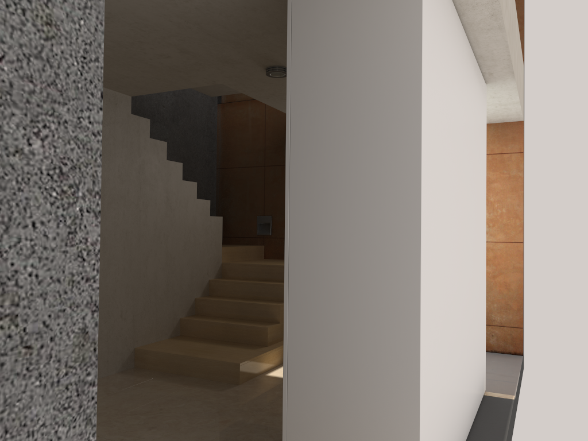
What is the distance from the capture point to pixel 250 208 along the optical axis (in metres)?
7.00

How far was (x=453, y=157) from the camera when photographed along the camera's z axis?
8.77 ft

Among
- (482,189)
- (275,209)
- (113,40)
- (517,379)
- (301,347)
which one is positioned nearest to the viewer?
(301,347)

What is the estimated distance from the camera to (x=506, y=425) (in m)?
3.39

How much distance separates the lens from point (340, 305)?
213 cm

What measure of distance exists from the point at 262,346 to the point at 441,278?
2819mm

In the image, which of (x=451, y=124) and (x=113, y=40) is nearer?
(x=451, y=124)

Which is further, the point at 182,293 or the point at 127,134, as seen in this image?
the point at 182,293

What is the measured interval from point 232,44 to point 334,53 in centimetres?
138

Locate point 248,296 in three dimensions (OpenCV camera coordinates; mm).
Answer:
(-496, 826, 5530)

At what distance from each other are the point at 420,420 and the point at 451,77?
1.66 m

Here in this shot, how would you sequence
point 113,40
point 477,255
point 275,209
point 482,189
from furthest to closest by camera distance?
point 275,209 → point 482,189 → point 477,255 → point 113,40

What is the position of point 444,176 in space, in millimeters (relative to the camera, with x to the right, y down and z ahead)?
(717, -210, 2433)

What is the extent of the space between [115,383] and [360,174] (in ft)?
10.3

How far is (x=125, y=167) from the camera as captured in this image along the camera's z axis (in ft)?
15.1

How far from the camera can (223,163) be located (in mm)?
7221

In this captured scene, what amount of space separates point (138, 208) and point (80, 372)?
185 inches

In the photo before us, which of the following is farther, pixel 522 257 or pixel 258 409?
pixel 522 257

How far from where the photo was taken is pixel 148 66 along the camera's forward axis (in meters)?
3.81

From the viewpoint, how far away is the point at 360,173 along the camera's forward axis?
2.11 metres

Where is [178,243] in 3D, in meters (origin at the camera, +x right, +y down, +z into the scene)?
(-1.20, 0.24, 5.29)

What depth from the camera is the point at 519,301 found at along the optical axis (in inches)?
216

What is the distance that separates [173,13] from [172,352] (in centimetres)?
292
